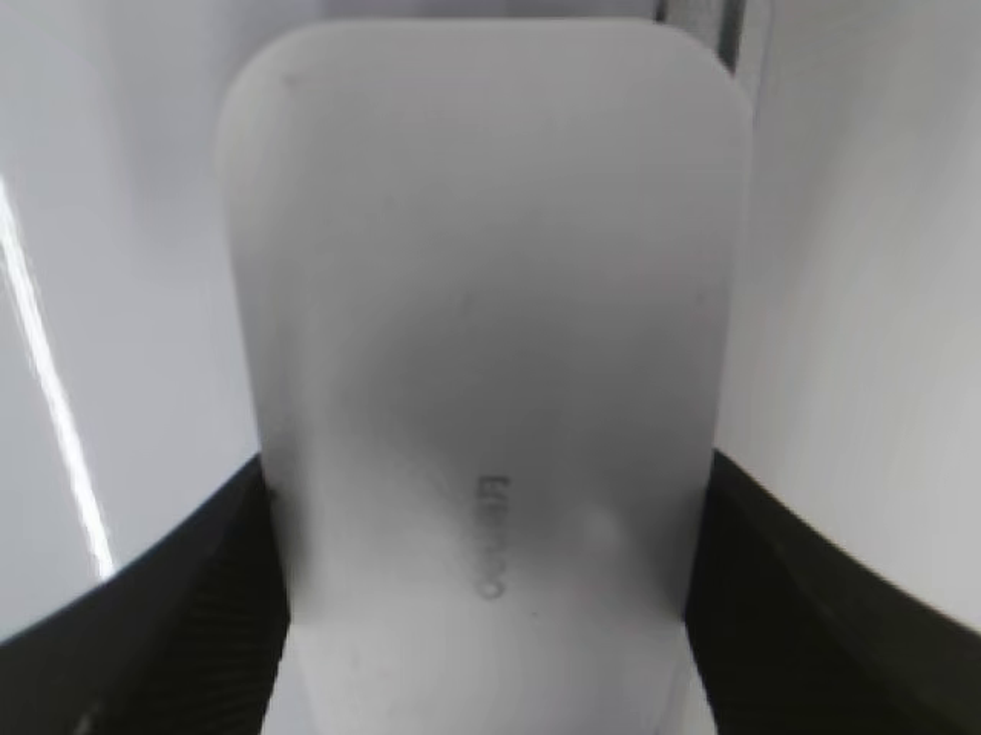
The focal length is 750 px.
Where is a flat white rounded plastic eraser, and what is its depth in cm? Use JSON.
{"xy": [488, 322], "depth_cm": 9.3}
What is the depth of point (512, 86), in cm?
8.2
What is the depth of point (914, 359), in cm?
16.0
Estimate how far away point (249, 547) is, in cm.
9.3
